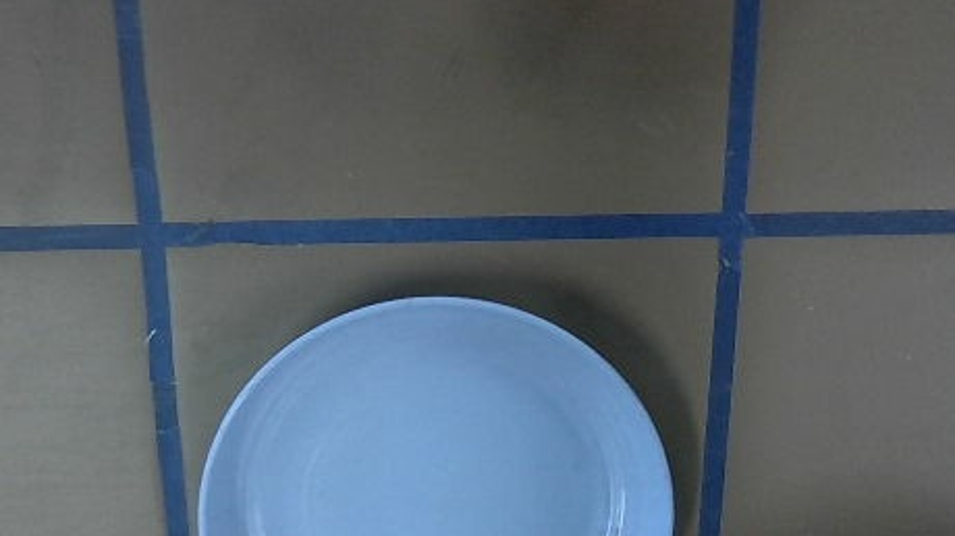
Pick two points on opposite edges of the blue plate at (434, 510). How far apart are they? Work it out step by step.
Real size ≈ 20.1 cm
Opposite edges: (200, 516), (673, 516)
Apparent size = 673 - 200 = 473 px
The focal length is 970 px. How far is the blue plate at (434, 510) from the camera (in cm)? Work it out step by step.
Depth = focal length · real size / apparent size = 970 · 20.1 / 473 = 41.2 cm
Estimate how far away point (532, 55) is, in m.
0.38
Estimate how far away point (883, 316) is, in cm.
40.9
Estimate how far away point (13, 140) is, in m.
0.38
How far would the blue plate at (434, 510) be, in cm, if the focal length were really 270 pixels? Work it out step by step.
Depth = focal length · real size / apparent size = 270 · 20.1 / 473 = 11.5 cm
